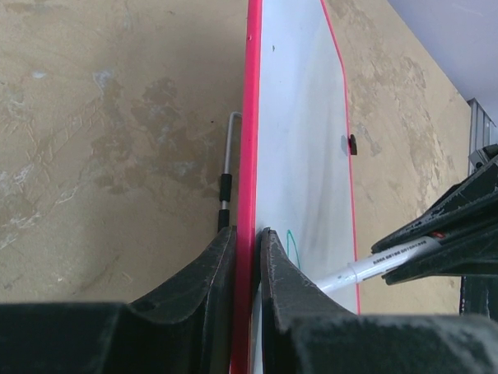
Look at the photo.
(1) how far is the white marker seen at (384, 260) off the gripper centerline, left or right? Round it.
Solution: I'd say 7 centimetres right.
